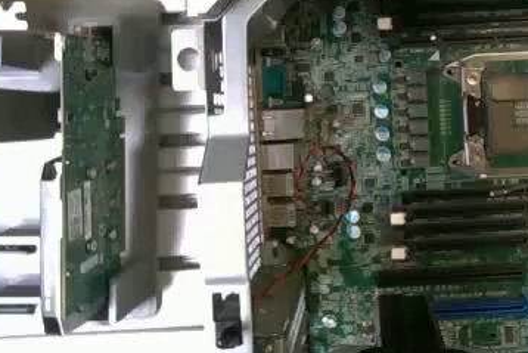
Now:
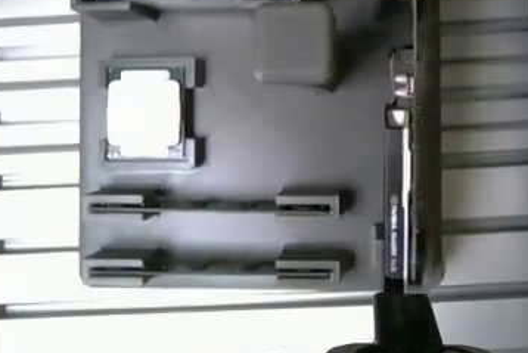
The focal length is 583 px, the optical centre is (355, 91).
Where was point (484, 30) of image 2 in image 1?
hidden
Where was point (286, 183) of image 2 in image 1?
[17, 222]
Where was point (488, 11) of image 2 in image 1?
hidden
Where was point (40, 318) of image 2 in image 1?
out of view
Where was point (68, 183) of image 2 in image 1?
out of view
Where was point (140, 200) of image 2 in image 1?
out of view
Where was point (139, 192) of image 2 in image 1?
out of view
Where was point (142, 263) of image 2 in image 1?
out of view
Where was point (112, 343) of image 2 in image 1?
out of view
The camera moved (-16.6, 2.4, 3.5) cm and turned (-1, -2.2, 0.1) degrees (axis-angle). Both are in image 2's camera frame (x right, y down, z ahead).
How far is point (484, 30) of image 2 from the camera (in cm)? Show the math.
Same point in image 1: hidden, so can't triangulate
Estimated depth ≈ 35.4 cm
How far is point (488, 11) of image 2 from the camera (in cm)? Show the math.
Same point in image 1: hidden, so can't triangulate
Estimated depth ≈ 35.4 cm
